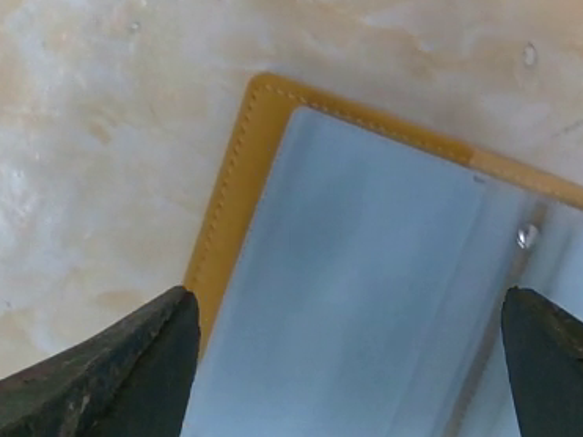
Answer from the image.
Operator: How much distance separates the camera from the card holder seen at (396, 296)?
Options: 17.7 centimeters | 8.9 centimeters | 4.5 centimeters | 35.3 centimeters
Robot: 17.7 centimeters
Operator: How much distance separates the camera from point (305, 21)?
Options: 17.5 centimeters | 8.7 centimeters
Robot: 17.5 centimeters
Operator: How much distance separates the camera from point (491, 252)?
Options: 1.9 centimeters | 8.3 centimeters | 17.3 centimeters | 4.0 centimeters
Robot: 17.3 centimeters
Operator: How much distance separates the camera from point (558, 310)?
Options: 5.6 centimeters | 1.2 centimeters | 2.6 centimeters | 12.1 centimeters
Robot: 12.1 centimeters
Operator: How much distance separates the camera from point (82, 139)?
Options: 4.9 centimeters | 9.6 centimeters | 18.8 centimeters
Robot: 18.8 centimeters
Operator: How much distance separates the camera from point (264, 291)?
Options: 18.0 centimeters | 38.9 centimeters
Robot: 18.0 centimeters
